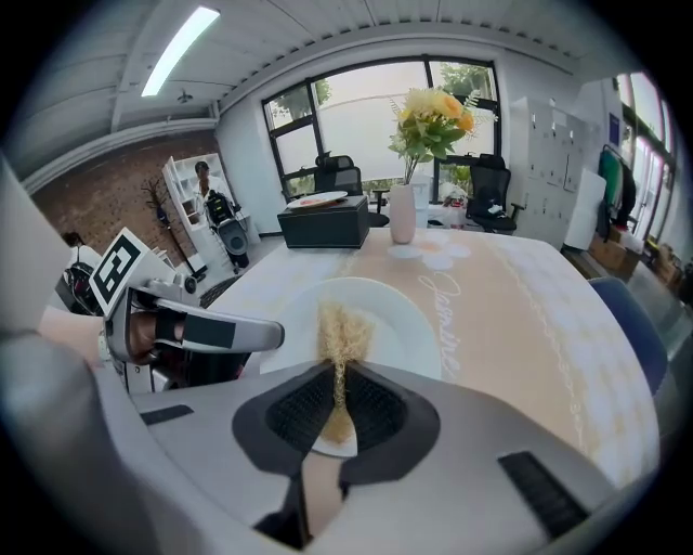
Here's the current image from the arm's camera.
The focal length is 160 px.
please estimate depth for the spot at x=466, y=157
(Unit: centimeters)
Answer:
156.4
Depth comparison between the spot at x=316, y=294 and the spot at x=243, y=171: which is farther?
Answer:
spot at x=243, y=171
Depth of the spot at x=390, y=283 from the viewer (centimeters)?
Answer:
25.3
Give me the direct distance from the spot at x=358, y=151 to the spot at x=403, y=340. (Unit: centimeters)
Answer:
269.2
camera to the spot at x=373, y=245 distance pls
(Unit: centimeters)
Answer:
36.7
Given the spot at x=403, y=340 and the spot at x=358, y=151, return the one farther from the camera.
Answer:
spot at x=358, y=151
Can you estimate how far the spot at x=316, y=294 is from the spot at x=390, y=283 (centimeters)?
Answer:
14.4
